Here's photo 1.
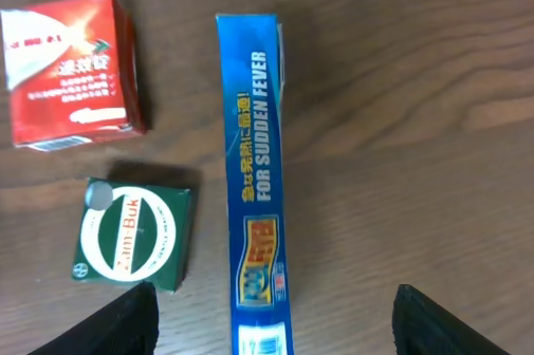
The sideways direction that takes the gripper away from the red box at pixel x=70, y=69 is right.
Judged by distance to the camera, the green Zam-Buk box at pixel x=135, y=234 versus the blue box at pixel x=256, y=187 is farther.
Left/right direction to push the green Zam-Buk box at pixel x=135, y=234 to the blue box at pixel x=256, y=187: right.
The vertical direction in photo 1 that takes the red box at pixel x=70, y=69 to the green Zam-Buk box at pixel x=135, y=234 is down.
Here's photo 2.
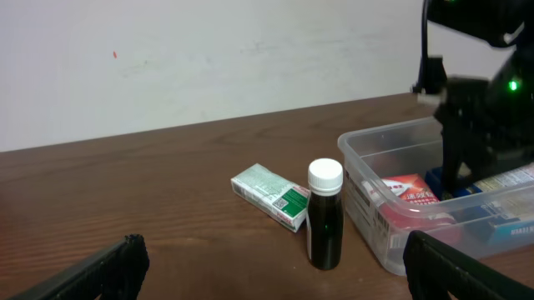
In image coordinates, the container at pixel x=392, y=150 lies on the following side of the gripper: right.
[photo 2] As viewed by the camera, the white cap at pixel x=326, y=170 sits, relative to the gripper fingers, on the right.
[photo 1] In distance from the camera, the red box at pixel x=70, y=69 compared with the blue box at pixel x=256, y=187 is farther.
